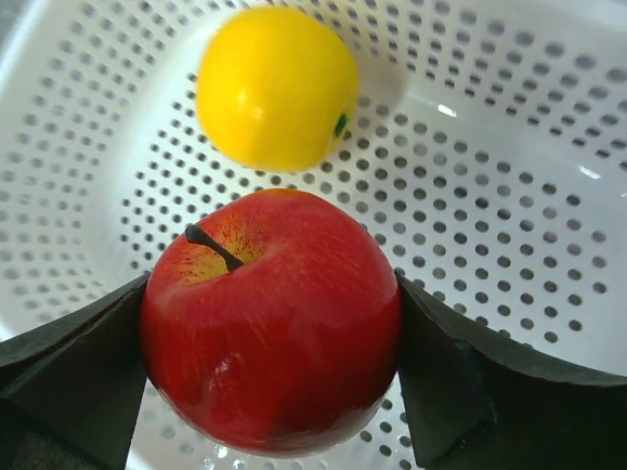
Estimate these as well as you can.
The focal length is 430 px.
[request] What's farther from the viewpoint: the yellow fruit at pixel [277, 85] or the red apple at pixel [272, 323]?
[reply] yellow fruit
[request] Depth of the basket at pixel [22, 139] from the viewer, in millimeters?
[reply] 239
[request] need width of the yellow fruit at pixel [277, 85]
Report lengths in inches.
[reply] 3
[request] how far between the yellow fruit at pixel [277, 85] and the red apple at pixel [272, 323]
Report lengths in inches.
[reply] 4
